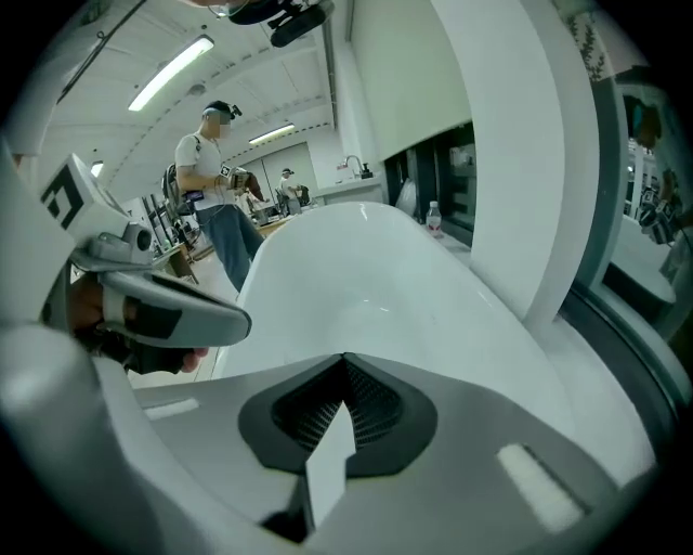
Q: what depth is the point at (344, 305) at
Use centimetres.
A: Estimated at 95.5 cm.
Q: How far is the point at (422, 196) located from the point at (381, 266) (centimetres)?
A: roughly 61.3 cm
Q: Tell me how far into the scene the point at (471, 190) sits, measured from the camera. Use centimetres.
A: Its depth is about 73.1 cm.
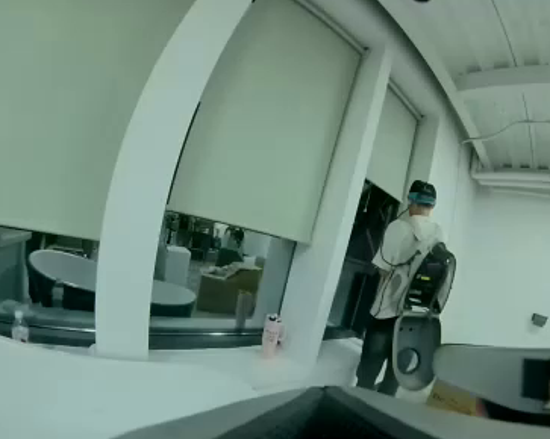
Q: what depth is the point at (131, 245) at
Use centimetres.
A: Estimated at 79.2 cm.
Q: How far is the point at (131, 245) located from the point at (418, 117) (centimetres)?
A: roughly 232.9 cm
Q: Tell me how far into the scene the point at (337, 112) sits, measured from the camera. Use centimetres.
A: Its depth is about 139.4 cm.
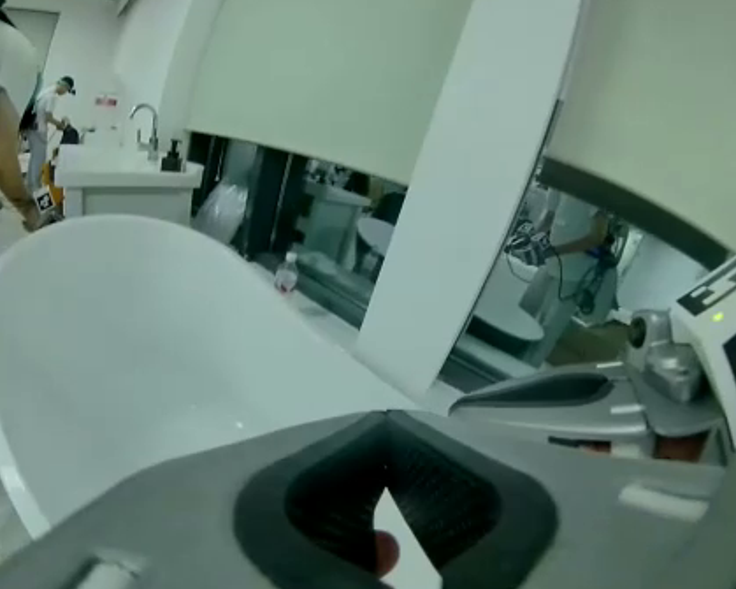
Q: what depth is the point at (318, 271) at
Use centimetres.
A: Estimated at 120.9 cm.
Q: How far is the point at (150, 210) located from the point at (362, 231) (centimetres)?
A: roughly 87.0 cm
Q: Tell me how far into the scene the point at (150, 210) sits, measured from the camera. Use centimetres.
A: Its depth is about 80.1 cm.
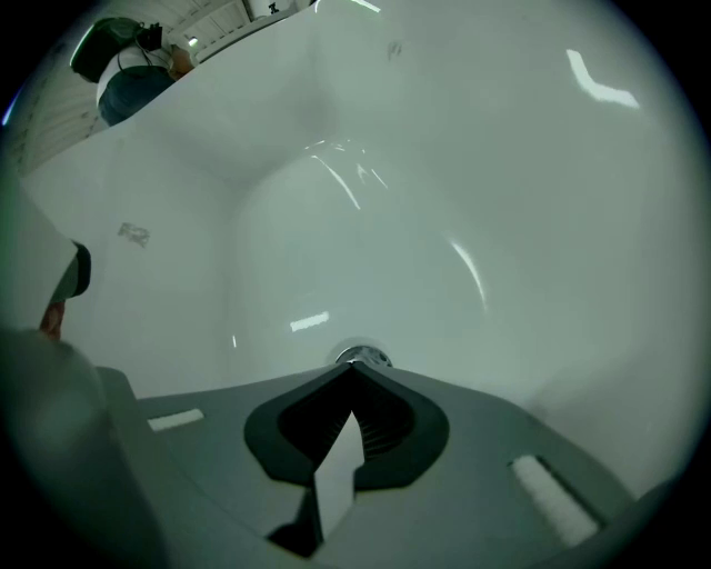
Q: what depth is the point at (253, 170) at
Use centimetres.
A: Estimated at 44.8 cm.
